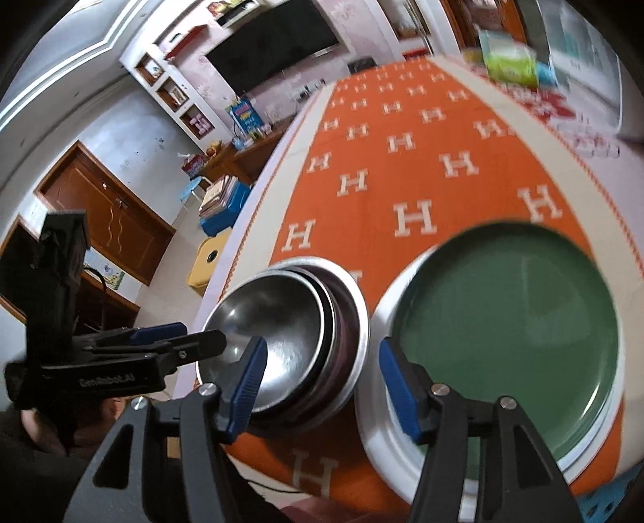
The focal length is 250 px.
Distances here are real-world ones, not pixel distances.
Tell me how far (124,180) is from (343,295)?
364.6 cm

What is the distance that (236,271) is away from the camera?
344 mm

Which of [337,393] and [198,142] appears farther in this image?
[198,142]

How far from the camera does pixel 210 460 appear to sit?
0.04m

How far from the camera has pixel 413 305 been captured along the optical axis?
6.36 inches

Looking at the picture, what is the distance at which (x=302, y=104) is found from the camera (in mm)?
1906

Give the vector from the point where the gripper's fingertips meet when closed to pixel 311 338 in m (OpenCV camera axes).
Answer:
(-0.009, 0.005, 0.032)

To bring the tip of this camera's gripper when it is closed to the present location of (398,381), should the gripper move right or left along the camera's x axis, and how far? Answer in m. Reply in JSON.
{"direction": "right", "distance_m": 0.028}

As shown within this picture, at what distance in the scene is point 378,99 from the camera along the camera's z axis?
0.47 m

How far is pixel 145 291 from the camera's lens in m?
2.53

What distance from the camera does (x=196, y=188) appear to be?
7.098 feet

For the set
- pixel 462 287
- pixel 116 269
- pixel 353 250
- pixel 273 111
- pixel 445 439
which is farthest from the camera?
pixel 116 269

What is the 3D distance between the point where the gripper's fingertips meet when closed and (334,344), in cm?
2.1

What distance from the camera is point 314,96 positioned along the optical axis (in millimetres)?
738

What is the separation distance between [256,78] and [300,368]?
8.146 ft

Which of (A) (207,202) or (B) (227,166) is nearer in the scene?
(A) (207,202)

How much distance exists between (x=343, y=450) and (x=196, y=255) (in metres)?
2.46

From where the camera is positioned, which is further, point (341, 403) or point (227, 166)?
point (227, 166)

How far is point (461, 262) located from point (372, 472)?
169mm

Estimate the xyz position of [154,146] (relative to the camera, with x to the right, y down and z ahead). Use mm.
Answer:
(-2512, -1942, 2631)

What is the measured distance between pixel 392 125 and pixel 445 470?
0.47 meters

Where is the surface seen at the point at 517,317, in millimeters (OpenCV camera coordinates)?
(129, 27, 125)

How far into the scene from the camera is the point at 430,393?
0.07 m

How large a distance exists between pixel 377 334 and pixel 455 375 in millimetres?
66

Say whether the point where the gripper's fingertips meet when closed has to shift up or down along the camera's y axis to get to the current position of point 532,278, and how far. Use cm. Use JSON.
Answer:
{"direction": "up", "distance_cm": 3.5}

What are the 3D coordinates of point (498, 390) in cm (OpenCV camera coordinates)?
(11.0, 7.1, 11.3)

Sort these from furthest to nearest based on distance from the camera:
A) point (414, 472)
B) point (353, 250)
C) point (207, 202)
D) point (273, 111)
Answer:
point (273, 111) > point (207, 202) > point (353, 250) > point (414, 472)
